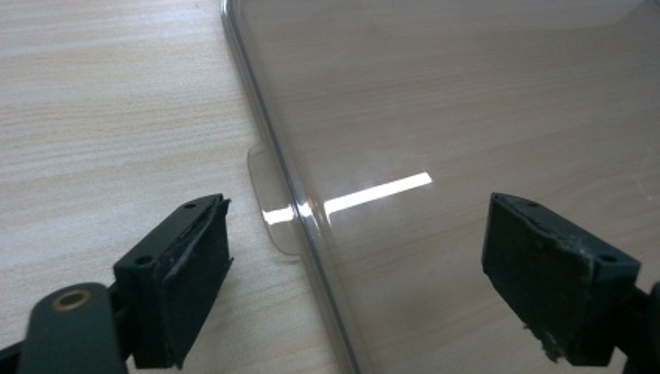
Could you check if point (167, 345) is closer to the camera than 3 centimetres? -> no
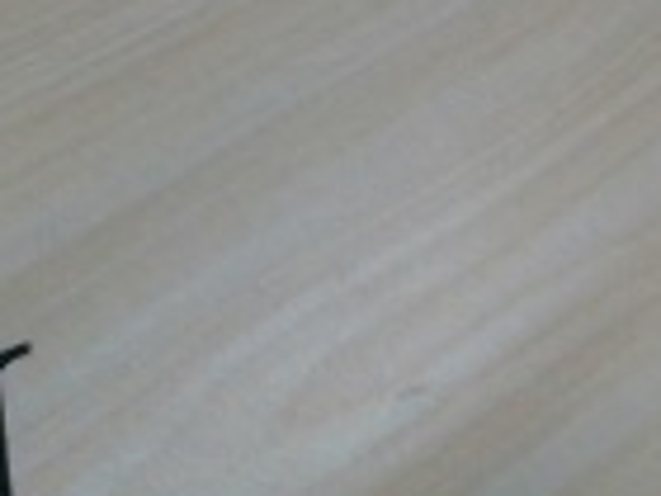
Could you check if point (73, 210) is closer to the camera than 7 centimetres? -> no
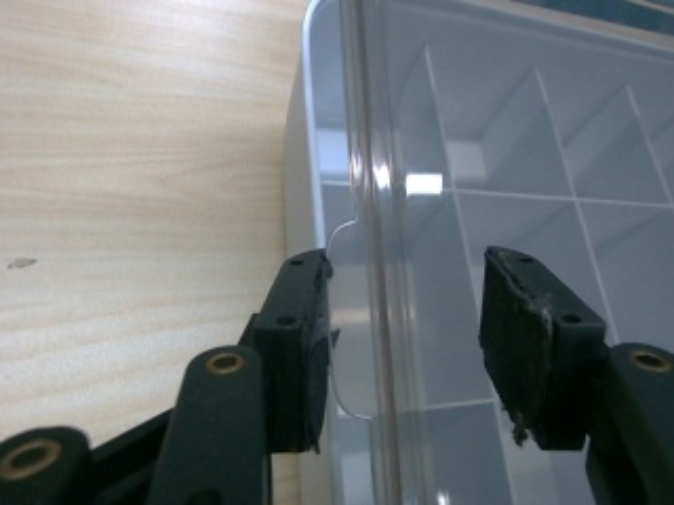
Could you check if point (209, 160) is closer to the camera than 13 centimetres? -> no
